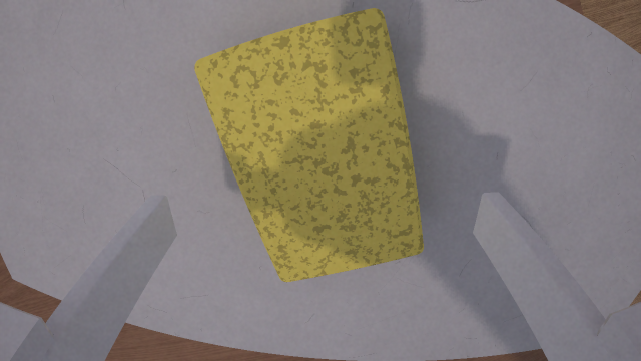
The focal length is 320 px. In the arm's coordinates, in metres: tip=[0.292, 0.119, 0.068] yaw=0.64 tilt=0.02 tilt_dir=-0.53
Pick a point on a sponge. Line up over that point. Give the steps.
Sponge: pixel (318, 143)
Going straight down, the gripper lands at: (323, 168)
Gap right in the image ≈ -0.001 m
Gap up in the image ≈ 0.010 m
Image right, in the arm's axes = (cos(yaw), sin(yaw)) = (cos(0.64), sin(0.64)) = (0.802, 0.597)
Image up, in the arm's axes = (-sin(yaw), cos(yaw)) = (-0.597, 0.802)
Move = gap right · image right + gap up · image up = -0.001 · (0.802, 0.597) + 0.010 · (-0.597, 0.802) = (-0.007, 0.007) m
Target = tip + move = (0.292, 0.119) + (-0.007, 0.007) = (0.285, 0.126) m
Distance to move = √((-0.007)² + 0.007²) = 0.010 m
Lined up already (within 0.02 m)? 0.010 < 0.02, so yes
